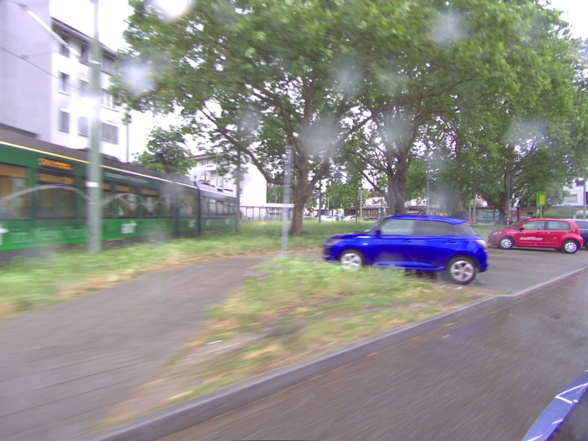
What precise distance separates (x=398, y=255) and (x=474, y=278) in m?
1.65

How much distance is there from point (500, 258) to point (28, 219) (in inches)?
569

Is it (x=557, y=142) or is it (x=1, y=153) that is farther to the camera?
(x=557, y=142)

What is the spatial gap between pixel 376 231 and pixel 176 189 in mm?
12078

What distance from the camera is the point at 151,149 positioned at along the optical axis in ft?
157

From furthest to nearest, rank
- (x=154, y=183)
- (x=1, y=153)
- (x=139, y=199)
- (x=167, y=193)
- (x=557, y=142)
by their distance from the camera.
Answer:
(x=557, y=142), (x=167, y=193), (x=154, y=183), (x=139, y=199), (x=1, y=153)

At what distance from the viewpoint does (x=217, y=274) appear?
7941 mm

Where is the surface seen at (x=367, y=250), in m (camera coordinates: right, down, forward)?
(1.75, 0.68, 8.86)

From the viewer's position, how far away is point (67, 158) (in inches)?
393

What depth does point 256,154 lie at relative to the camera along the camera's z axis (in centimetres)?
2231

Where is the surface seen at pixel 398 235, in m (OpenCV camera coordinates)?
(2.45, 0.32, 8.74)

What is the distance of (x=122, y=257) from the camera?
834 cm

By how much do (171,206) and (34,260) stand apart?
9.27m

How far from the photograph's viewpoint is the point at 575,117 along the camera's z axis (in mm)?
28543

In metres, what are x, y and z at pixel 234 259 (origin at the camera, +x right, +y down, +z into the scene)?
(-1.70, 1.06, 10.26)

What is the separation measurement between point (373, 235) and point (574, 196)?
3211 inches

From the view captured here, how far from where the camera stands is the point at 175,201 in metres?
17.8

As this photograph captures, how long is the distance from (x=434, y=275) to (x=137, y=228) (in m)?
10.6

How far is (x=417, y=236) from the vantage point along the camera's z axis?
862cm

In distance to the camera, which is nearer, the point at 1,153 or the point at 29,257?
the point at 1,153

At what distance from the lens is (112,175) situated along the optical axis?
12.2 meters

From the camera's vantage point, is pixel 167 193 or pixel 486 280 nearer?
pixel 486 280

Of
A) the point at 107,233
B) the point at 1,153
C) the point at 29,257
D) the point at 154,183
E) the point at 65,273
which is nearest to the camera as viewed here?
the point at 65,273
